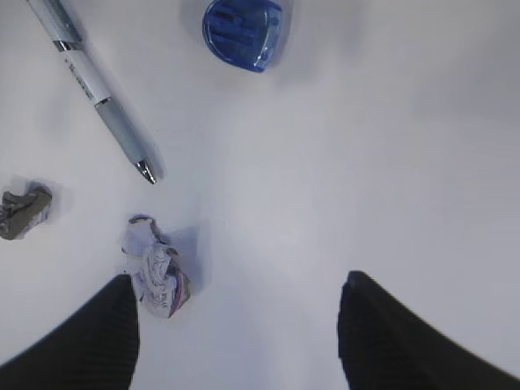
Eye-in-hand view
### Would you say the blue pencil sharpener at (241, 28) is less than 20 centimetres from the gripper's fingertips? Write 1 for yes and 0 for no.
1

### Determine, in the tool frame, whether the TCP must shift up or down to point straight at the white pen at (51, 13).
Up.

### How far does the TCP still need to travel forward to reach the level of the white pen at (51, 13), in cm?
16.1 centimetres.

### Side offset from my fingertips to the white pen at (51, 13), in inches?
3.8 inches to the left.

